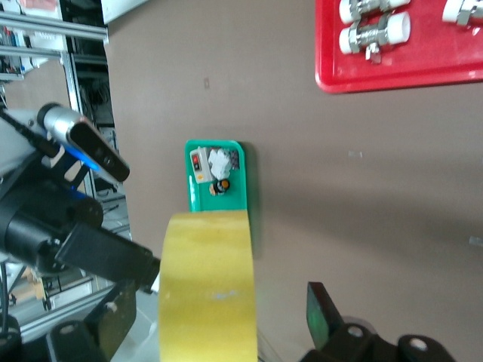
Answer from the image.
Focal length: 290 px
Q: fingertip offset to the tape in gripper frame? I need it in centimetres. A rough figure will do.
=> Left: 1 cm, up: 0 cm, back: 0 cm.
